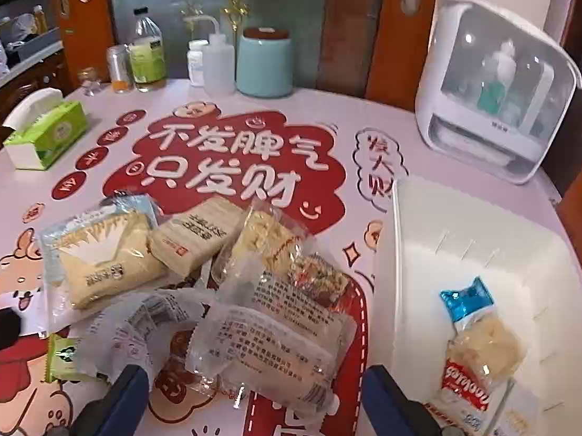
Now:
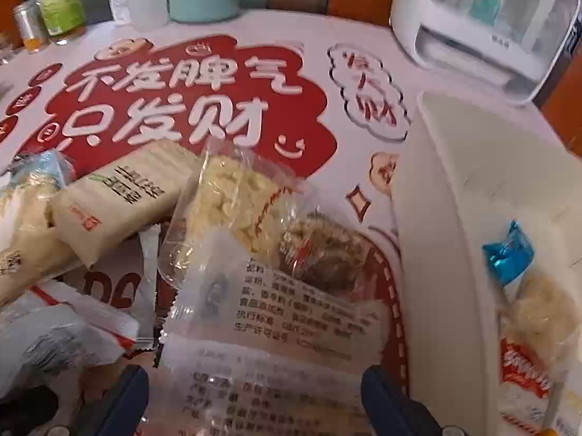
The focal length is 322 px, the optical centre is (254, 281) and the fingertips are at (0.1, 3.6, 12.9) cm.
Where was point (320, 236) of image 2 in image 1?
[314, 268]
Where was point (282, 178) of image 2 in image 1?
[297, 230]
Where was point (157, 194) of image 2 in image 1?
[221, 234]
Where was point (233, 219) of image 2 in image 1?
[261, 250]
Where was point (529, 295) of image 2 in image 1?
[474, 329]
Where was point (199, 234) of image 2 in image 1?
[239, 256]
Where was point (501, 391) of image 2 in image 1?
[440, 394]
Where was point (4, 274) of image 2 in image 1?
[108, 278]
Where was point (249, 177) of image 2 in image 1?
[276, 227]
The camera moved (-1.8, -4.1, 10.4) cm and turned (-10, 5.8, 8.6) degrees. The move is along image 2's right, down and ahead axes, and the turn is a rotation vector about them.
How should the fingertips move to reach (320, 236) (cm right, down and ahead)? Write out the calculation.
Same point in image 1: (314, 268)
Lens distortion: small
Without the rotation = (314, 268) rotated by (10, -5.8, -8.6) degrees = (275, 205)
Shift in x = 275 - 320 = -45 px
Pixels from centre = 275 - 254 = 21 px
Depth = (focal length * move right - pixels from centre * move ahead) / shift = (322 * (-1.8) - 21 * 10.4) / (-45) = (-579.6 - 218.4) / (-45) = -798 / (-45) = 17.7 cm
Right of the camera = (x - centre x) * depth / focal length = (320 - 254) * 17.7 / 322 = 3.6 cm
Down from the camera = (y - centre y) * depth / focal length = (236 - 281) * 17.7 / 322 = -2.5 cm
Offset = (right, down, depth) - fingertips = (3.6, -2.5, 17.7) - (0.1, 3.6, 12.9) = (3.5, -6.1, 4.8) cm
Between the fingers? no
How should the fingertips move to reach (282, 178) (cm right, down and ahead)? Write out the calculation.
Same point in image 1: (297, 230)
Lens distortion: small
Without the rotation = (297, 230) rotated by (10, -5.8, -8.6) degrees = (253, 167)
Shift in x = 253 - 282 = -29 px
Pixels from centre = 253 - 254 = -1 px
Depth = (focal length * move right - pixels from centre * move ahead) / shift = (322 * (-1.8) - (-1) * 10.4) / (-29) = (-579.6 - (-10.4)) / (-29) = -569.2 / (-29) = 19.6 cm
Right of the camera: about 1.8 cm
Down from the camera: about -6.6 cm
Offset = (right, down, depth) - fingertips = (1.8, -6.6, 19.6) - (0.1, 3.6, 12.9) = (1.7, -10.2, 6.7) cm
Between the fingers? no
